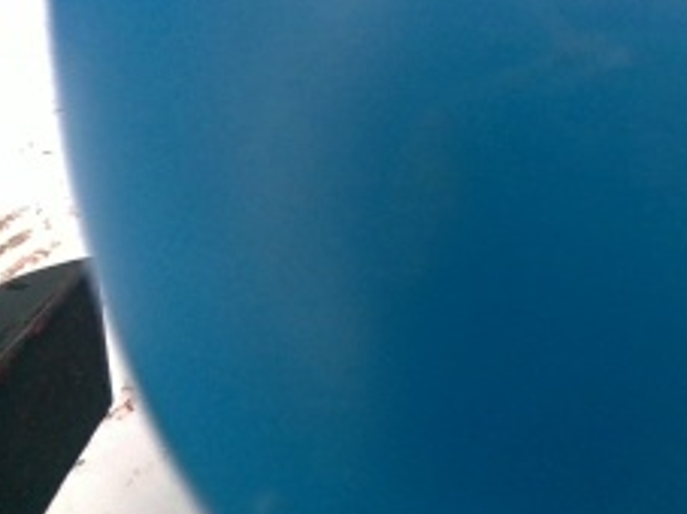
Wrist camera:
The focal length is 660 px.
Which one is more distant from the lens: the spot at pixel (49, 119) or the spot at pixel (28, 243)? Reply in plain English. Farther: the spot at pixel (49, 119)
how far apart the spot at pixel (49, 119) and the spot at pixel (28, 243)
Reply in plain English. Best guess: 2.6 inches.
In this picture, how far from the camera is the spot at pixel (89, 470)? Reply in plain English. Close to 6.9 inches.
How far is the spot at pixel (55, 219) from where the picture was taken? Reply in plain English. Somewhere near 9.2 inches.
Can you measure the spot at pixel (89, 470) to the spot at pixel (55, 219)? Reply in plain English. About 3.8 inches apart.
